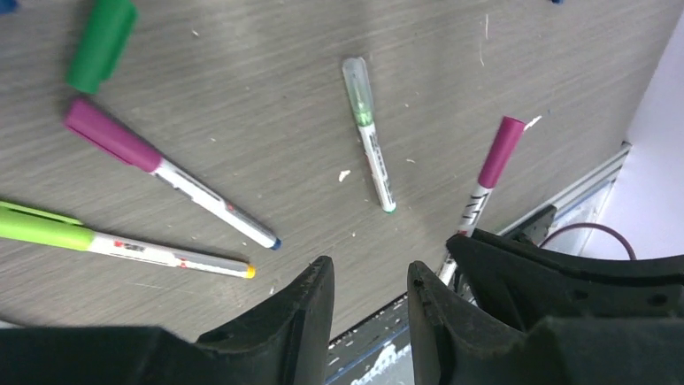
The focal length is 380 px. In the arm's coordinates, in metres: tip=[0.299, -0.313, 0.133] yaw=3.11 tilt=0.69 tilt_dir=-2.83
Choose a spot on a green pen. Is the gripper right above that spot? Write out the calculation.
Green pen: at (34, 226)
Going straight down, the gripper lands at: (250, 150)
Gap right in the image ≈ -0.104 m
Gap up in the image ≈ 0.001 m
Image right, in the arm's axes = (cos(yaw), sin(yaw)) = (cos(3.11), sin(3.11)) = (-1.000, 0.032)
Image up, in the arm's axes = (-sin(yaw), cos(yaw)) = (-0.032, -1.000)
Move = gap right × image right + gap up × image up = -0.104 × (-1.000, 0.032) + 0.001 × (-0.032, -1.000) = (0.104, -0.004) m
New position = tip + move = (0.299, -0.313) + (0.104, -0.004) = (0.403, -0.317) m
Distance to move = √(0.104² + (-0.004)²) = 0.104 m
Lined up (within 0.02 m)? 0.104 ≥ 0.02, so no
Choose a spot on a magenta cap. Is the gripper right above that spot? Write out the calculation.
Magenta cap: at (89, 123)
Going straight down, the gripper lands at: (250, 150)
Gap right in the image ≈ -0.067 m
Gap up in the image ≈ 0.040 m
Image right, in the arm's axes = (cos(yaw), sin(yaw)) = (cos(3.11), sin(3.11)) = (-1.000, 0.032)
Image up, in the arm's axes = (-sin(yaw), cos(yaw)) = (-0.032, -1.000)
Move = gap right × image right + gap up × image up = -0.067 × (-1.000, 0.032) + 0.040 × (-0.032, -1.000) = (0.066, -0.042) m
New position = tip + move = (0.299, -0.313) + (0.066, -0.042) = (0.365, -0.355) m
Distance to move = √(0.066² + (-0.042)²) = 0.078 m
Lined up (within 0.02 m)? 0.078 ≥ 0.02, so no
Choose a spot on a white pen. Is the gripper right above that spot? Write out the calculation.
White pen: at (355, 66)
Going straight down, the gripper lands at: (250, 150)
Gap right in the image ≈ 0.069 m
Gap up in the image ≈ 0.037 m
Image right, in the arm's axes = (cos(yaw), sin(yaw)) = (cos(3.11), sin(3.11)) = (-1.000, 0.032)
Image up, in the arm's axes = (-sin(yaw), cos(yaw)) = (-0.032, -1.000)
Move = gap right × image right + gap up × image up = 0.069 × (-1.000, 0.032) + 0.037 × (-0.032, -1.000) = (-0.070, -0.035) m
New position = tip + move = (0.299, -0.313) + (-0.070, -0.035) = (0.229, -0.348) m
Distance to move = √((-0.070)² + (-0.035)²) = 0.078 m
Lined up (within 0.02 m)? 0.078 ≥ 0.02, so no
